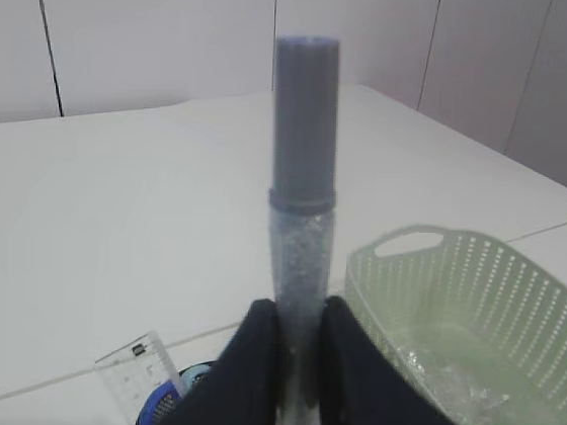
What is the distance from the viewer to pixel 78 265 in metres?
0.509

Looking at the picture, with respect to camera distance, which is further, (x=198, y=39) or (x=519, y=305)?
(x=198, y=39)

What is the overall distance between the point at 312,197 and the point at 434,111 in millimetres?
1219

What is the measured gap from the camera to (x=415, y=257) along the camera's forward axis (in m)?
0.430

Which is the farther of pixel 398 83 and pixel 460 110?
pixel 460 110

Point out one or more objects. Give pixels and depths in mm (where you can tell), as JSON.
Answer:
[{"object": "clear ruler", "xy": [139, 375]}, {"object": "grey-capped glitter glue stick", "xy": [305, 190], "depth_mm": 97}]

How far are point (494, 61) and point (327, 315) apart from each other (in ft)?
4.261

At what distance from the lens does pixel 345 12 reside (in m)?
1.010

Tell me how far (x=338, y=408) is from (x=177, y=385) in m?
0.179

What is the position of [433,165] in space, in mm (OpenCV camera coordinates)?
(229, -72, 755)

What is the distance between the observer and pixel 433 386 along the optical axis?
40.0 centimetres

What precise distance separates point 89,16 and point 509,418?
81.6 cm

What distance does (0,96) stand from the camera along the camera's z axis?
0.830m

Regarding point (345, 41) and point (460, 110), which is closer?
point (345, 41)

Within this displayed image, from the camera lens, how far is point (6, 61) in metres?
0.808

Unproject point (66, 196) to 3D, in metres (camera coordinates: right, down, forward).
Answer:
(-0.269, -0.020, 0.624)

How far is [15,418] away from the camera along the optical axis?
1.177ft

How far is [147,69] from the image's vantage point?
35.53 inches
